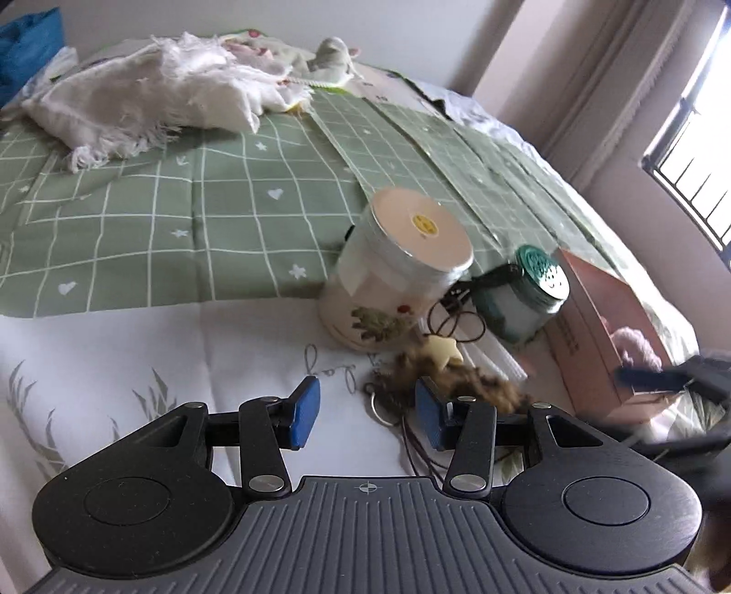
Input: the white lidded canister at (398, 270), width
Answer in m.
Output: 0.068 meters
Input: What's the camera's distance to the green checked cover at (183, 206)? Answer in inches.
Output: 10.3 inches
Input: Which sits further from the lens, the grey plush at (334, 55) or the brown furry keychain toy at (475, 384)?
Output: the grey plush
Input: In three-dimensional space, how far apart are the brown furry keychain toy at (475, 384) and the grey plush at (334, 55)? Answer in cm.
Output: 80.3 centimeters
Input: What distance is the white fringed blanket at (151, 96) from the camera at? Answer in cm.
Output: 26.5 centimeters
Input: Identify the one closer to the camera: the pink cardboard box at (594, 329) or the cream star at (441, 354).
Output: the cream star
